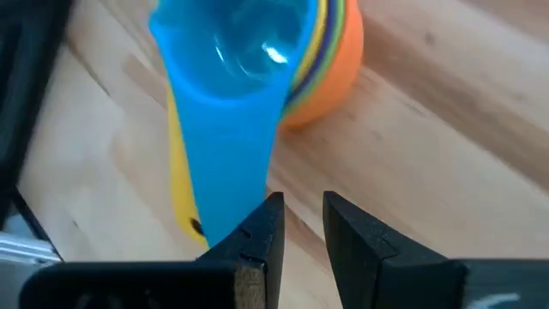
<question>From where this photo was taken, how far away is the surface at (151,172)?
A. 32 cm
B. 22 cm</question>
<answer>B</answer>
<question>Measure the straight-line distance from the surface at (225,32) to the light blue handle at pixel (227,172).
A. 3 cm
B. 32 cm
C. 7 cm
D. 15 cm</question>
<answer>C</answer>
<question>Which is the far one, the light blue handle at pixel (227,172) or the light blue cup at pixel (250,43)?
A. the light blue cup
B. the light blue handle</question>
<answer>A</answer>
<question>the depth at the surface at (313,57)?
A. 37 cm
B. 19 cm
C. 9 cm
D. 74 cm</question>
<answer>C</answer>
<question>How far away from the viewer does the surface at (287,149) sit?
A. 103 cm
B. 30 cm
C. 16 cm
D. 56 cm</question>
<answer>C</answer>
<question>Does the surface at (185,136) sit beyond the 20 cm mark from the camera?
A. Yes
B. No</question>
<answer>B</answer>
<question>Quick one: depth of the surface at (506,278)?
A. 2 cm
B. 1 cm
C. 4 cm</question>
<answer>C</answer>
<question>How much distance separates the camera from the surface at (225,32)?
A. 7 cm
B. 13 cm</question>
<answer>B</answer>
